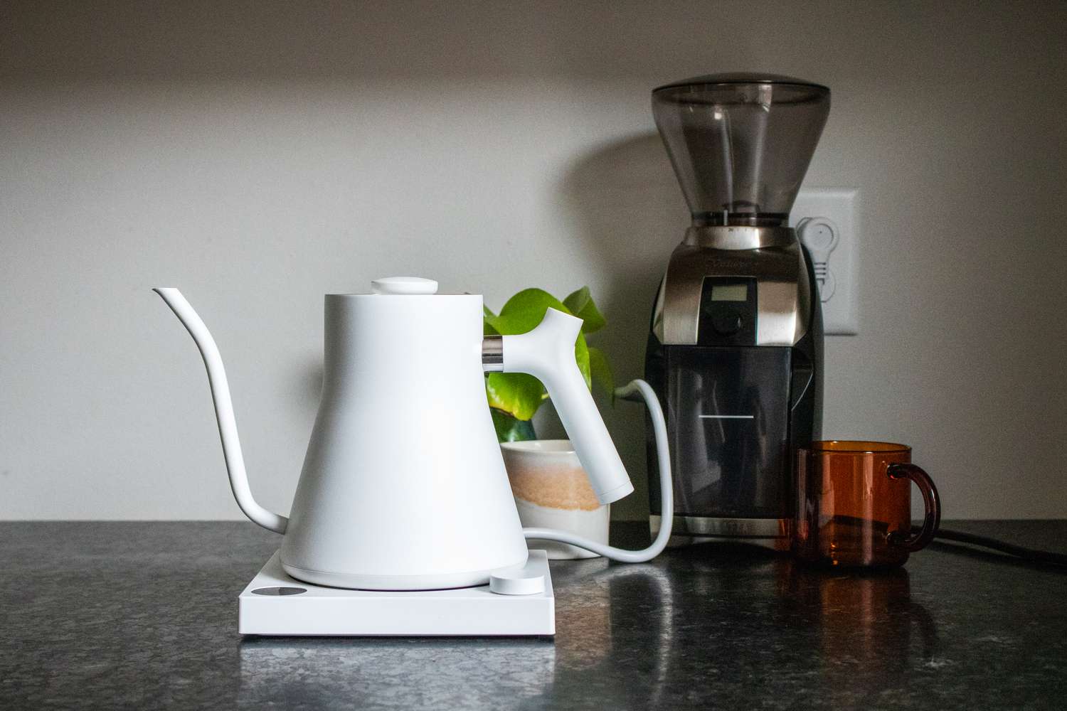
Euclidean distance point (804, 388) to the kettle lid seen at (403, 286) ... 343 millimetres
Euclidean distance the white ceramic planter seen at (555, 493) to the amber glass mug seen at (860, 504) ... 219 millimetres
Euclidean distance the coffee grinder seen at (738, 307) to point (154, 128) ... 518 millimetres
